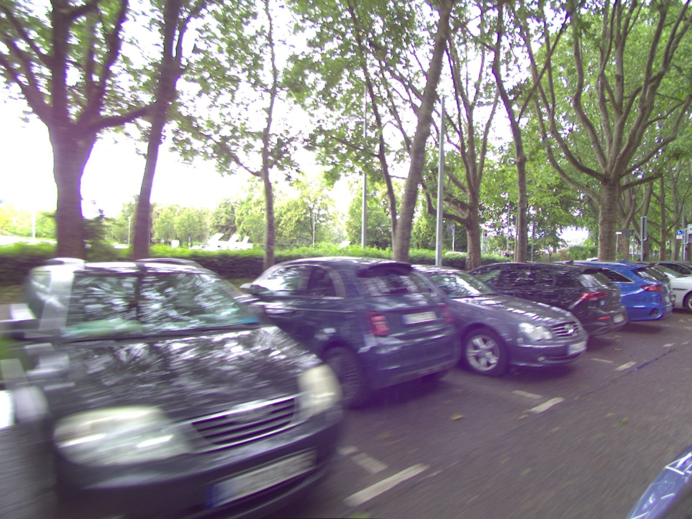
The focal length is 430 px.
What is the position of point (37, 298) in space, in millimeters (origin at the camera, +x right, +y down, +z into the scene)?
(-3031, 370, 4136)

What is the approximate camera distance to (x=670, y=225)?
53.1 metres

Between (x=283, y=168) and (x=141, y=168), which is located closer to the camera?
(x=141, y=168)

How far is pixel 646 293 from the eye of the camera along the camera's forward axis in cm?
899

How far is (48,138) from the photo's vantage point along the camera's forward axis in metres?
11.3

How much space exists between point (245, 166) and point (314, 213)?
5500 centimetres

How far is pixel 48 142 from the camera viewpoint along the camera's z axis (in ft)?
37.2

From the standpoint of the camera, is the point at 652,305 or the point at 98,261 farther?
the point at 652,305

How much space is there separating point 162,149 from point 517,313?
5628 mm

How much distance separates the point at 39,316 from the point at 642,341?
918 centimetres

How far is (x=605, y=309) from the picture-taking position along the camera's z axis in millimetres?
7197

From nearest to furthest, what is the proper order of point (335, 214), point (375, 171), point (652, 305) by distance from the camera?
point (652, 305)
point (375, 171)
point (335, 214)

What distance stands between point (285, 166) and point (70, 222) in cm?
1184

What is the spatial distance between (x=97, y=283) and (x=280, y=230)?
2840 inches

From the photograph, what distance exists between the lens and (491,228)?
54.0 m

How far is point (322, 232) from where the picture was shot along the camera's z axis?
7210cm

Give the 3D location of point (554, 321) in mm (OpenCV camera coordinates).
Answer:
(2615, 751, 5479)

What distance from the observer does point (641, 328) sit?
30.3 feet

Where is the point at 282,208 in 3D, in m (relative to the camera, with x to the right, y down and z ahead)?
(-11.18, -8.69, 75.44)

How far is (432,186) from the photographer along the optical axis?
24.3 metres

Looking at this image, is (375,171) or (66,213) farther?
(375,171)

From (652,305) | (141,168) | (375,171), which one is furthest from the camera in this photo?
(375,171)

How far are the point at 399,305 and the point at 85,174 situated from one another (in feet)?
38.9
